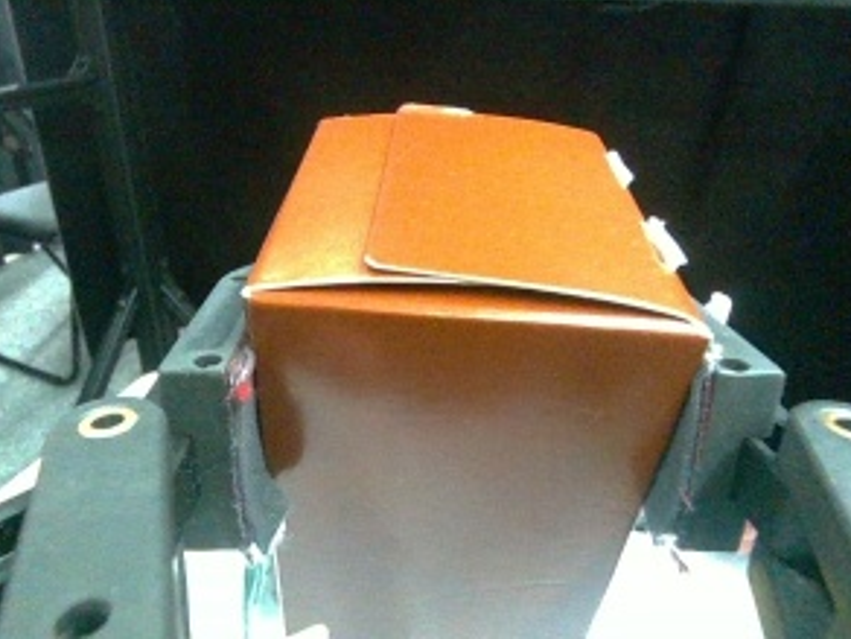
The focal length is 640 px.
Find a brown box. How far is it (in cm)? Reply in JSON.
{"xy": [479, 331], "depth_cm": 7.6}
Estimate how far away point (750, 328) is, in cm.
111.6
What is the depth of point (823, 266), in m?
1.04
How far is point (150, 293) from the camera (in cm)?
152.0
